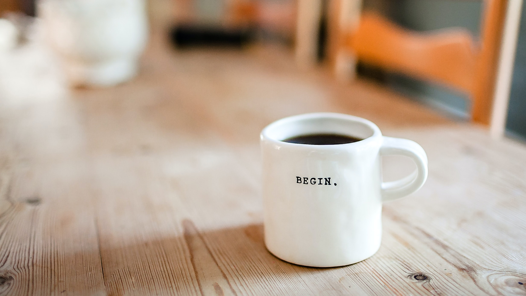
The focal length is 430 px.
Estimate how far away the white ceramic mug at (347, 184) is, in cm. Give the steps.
Opposite edges: (262, 176), (427, 176)
Real size ≈ 13.5 cm
Apparent size = 427 − 262 = 165 px
Distance = focal length × real size ÷ apparent size = 430 × 13.5 ÷ 165 = 35.2 cm
